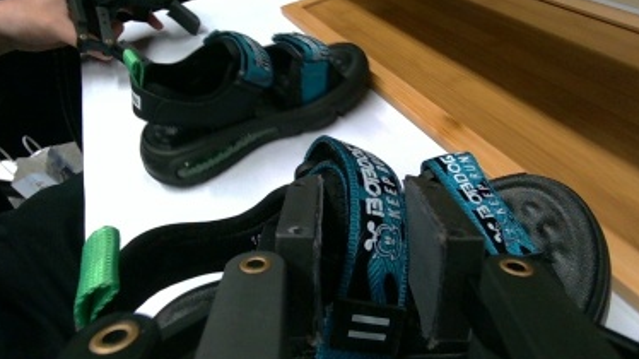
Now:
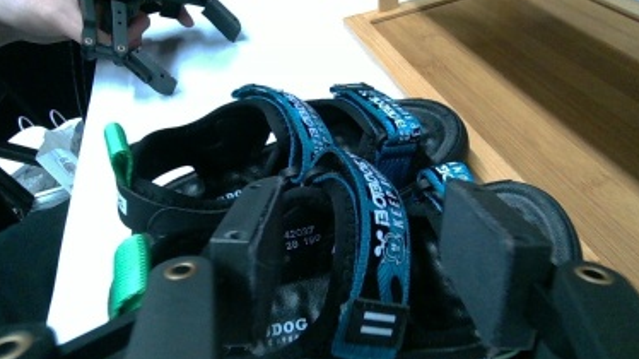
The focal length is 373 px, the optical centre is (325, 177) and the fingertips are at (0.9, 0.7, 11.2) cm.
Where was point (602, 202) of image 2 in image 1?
[457, 89]
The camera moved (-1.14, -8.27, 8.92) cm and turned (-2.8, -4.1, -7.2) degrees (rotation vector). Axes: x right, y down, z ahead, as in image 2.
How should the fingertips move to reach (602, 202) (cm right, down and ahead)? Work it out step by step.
In image 1: (457, 89)
Lens distortion: small
Without the rotation = (457, 89) rotated by (2.8, 4.1, 7.2) degrees = (501, 86)
Shift in y = 86 − 202 = -116 px
Pixels from centre = 86 − 177 = -91 px
Depth = (focal length × move down − pixels from centre × move ahead) ÷ shift = (373 × (-8.27) − (-91) × 8.92) ÷ (-116) = (-3084.71 − (-811.72)) ÷ (-116) = -2272.99 ÷ (-116) = 19.6 cm
Right of the camera = (x − centre x) × depth ÷ focal length = (602 − 325) × 19.6 ÷ 373 = 14.6 cm
Down from the camera = (y − centre y) × depth ÷ focal length = (202 − 177) × 19.6 ÷ 373 = 1.3 cm
Offset = (right, down, depth) − fingertips = (14.6, 1.3, 19.6) − (0.9, 0.7, 11.2) = (13.7, 0.6, 8.4) cm
Would closing now pinch that exact spot? no
